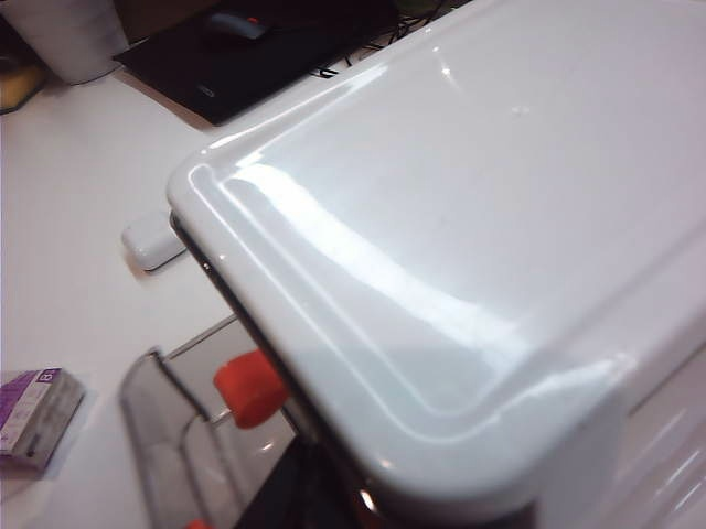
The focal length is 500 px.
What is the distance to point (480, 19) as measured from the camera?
7.15 inches

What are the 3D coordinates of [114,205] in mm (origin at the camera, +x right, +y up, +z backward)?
(-236, 55, -485)

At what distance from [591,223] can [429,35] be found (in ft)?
0.37

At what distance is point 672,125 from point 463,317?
7.3 cm

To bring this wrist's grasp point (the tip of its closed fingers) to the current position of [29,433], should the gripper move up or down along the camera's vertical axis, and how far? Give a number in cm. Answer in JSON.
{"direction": "down", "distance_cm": 5.6}

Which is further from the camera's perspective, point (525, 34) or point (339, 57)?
point (339, 57)

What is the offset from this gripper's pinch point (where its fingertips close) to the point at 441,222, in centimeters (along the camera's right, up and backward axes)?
(2.7, 4.6, -1.5)

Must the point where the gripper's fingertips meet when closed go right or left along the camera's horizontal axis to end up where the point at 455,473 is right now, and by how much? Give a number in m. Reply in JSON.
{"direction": "right", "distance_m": 0.023}

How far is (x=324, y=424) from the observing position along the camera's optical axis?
85 mm

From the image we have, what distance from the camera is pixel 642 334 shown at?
0.08 metres

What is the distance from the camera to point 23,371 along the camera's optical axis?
0.993 feet

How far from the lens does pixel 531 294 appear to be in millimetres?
90

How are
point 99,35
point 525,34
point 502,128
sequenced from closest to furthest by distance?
point 502,128, point 525,34, point 99,35

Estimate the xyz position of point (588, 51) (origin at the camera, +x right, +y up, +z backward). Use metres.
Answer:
(0.068, 0.063, -0.150)

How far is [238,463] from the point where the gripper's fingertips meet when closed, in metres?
0.18

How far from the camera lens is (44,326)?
1.242ft

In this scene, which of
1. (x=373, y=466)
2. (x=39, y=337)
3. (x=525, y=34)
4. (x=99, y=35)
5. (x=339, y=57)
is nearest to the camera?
(x=373, y=466)

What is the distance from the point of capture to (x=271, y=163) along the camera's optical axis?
0.14m

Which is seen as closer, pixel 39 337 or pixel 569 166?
pixel 569 166

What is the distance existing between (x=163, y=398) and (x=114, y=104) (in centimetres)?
53.4

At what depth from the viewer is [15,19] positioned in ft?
2.38

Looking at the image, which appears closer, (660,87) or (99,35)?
(660,87)

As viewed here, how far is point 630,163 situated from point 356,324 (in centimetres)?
7.0

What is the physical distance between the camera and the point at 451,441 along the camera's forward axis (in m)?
0.07

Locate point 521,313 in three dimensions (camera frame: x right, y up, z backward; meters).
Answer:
(0.028, -0.009, -0.088)

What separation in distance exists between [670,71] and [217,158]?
0.13 meters
